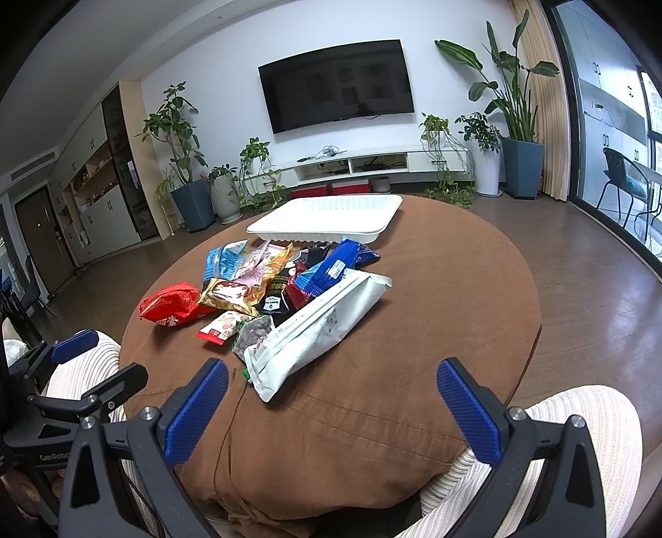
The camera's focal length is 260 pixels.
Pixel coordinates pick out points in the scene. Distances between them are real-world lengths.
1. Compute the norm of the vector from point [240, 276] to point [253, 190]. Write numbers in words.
Six feet.
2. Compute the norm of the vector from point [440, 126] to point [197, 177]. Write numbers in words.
Seven feet.
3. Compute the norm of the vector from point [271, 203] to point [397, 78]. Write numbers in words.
Five feet.
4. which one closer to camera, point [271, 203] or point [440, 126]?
Point [440, 126].
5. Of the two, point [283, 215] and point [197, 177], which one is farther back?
Point [197, 177].
